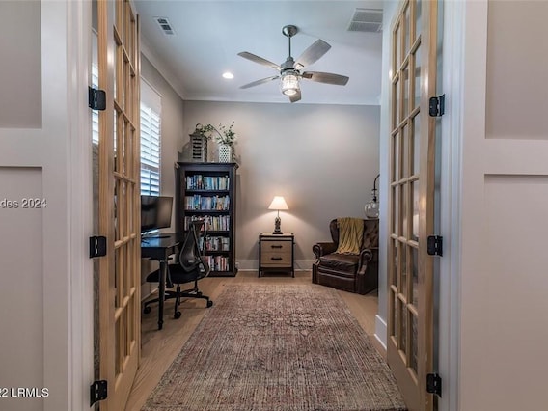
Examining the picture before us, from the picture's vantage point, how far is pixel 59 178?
1.09 m

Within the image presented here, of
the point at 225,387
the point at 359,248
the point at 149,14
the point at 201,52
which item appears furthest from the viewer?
the point at 359,248

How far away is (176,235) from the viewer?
11.0 feet

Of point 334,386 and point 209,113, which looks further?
point 209,113

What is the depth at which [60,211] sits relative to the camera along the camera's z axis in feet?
3.60

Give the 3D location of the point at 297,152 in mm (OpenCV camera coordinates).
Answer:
(407, -894, 4733)

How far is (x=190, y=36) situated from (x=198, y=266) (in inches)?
96.0

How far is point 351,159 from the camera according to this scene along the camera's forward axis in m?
4.75

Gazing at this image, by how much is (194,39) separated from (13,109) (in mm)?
2395

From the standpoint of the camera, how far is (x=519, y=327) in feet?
3.79

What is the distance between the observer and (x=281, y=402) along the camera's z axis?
1.53 m

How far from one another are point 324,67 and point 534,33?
276 centimetres

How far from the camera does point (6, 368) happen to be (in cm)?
112

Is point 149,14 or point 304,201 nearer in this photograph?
point 149,14

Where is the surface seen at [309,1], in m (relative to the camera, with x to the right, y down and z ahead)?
(0.31, -1.79, 2.43)

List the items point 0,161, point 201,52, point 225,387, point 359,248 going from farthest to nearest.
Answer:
point 359,248
point 201,52
point 225,387
point 0,161

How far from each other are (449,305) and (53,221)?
1.64 meters

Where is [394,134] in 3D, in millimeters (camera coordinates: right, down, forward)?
(792, -467, 1816)

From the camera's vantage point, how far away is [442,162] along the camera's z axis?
3.95 ft

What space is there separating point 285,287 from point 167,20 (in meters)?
3.32

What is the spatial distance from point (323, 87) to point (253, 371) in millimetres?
3863

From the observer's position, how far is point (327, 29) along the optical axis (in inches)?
111

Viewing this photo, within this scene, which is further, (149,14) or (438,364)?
(149,14)
